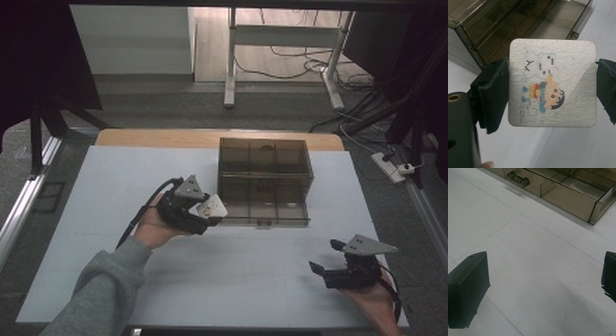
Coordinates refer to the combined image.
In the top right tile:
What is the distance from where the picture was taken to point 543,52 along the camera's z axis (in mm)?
108

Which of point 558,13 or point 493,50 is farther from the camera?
point 558,13

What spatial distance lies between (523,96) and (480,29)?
10.8cm

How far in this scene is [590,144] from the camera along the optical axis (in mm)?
179

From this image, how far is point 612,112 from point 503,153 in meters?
0.145

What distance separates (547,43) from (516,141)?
13.3cm

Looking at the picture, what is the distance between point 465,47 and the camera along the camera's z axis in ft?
0.544

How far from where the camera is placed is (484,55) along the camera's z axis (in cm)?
19.2

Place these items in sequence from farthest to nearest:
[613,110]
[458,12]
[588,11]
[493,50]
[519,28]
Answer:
[588,11]
[519,28]
[493,50]
[458,12]
[613,110]

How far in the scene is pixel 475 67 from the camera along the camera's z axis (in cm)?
20.9

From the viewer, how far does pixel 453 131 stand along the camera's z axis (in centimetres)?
5.8

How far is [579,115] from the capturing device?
3.94 inches

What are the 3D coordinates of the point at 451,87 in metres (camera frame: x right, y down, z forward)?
(-0.122, 0.006, 0.238)

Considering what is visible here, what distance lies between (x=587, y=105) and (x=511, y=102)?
0.052m

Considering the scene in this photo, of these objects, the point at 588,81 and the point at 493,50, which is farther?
the point at 493,50

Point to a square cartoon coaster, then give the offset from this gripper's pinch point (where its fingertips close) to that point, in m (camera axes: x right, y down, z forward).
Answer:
(552, 83), offset (0.002, 0.004, -0.002)

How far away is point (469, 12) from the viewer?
0.152 metres

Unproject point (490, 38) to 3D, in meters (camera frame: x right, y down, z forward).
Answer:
(-0.051, -0.056, 0.191)
